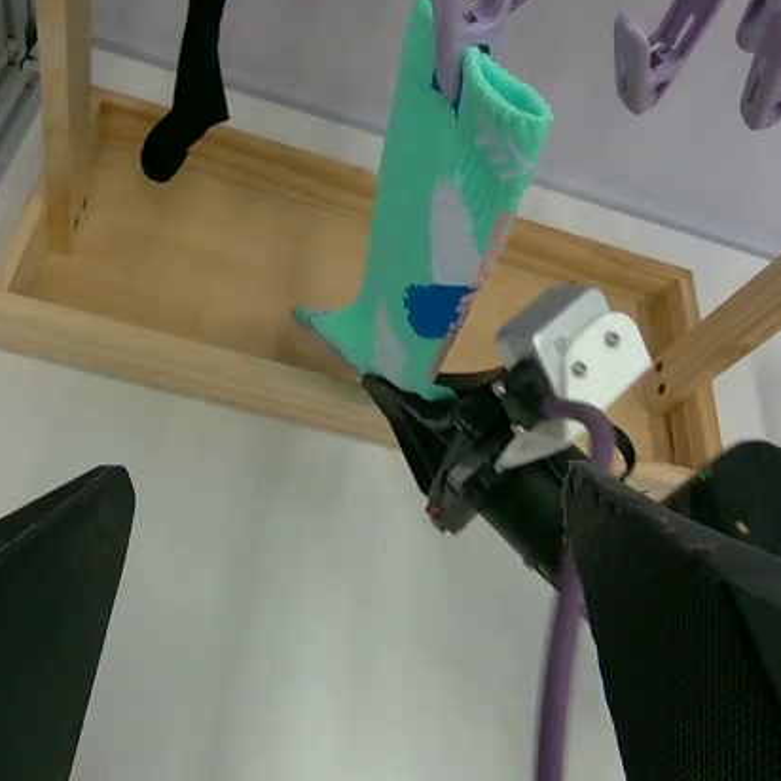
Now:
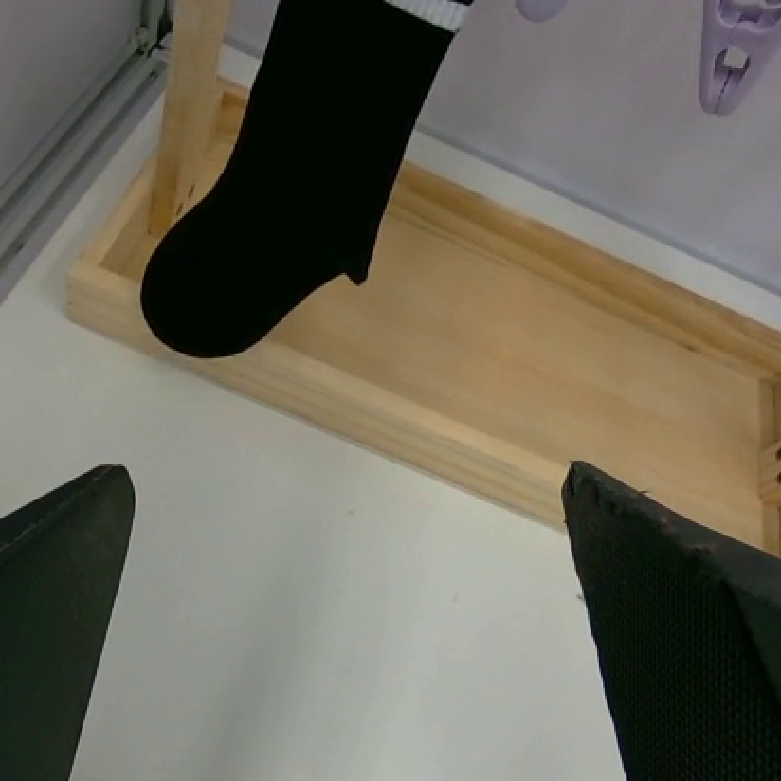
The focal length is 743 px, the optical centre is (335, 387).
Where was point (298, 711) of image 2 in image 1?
[261, 668]
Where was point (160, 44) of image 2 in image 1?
[30, 54]
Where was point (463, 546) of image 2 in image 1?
[389, 497]
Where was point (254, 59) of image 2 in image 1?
[127, 59]
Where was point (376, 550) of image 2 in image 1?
[310, 513]
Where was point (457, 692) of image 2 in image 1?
[400, 626]
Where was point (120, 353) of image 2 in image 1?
[43, 370]
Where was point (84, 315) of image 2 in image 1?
[1, 339]
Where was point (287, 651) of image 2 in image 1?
[243, 616]
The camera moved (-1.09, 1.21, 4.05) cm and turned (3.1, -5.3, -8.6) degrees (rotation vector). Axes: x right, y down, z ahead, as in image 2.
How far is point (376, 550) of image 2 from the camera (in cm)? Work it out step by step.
Same point in image 1: (310, 513)
Lens distortion: small
With the camera's turn undone = (310, 513) rotated by (-3.1, 5.3, 8.6) degrees = (357, 555)
Disparity in x = 357 - 376 = -19 px
Pixels from centre = 357 - 335 = 22 px
Depth = (focal length * move right - pixels from centre * move ahead) / disparity = (743 * (-1.09) - 22 * 4.05) / (-19) = (-809.87 - 89.1) / (-19) = -898.97 / (-19) = 47.3 cm
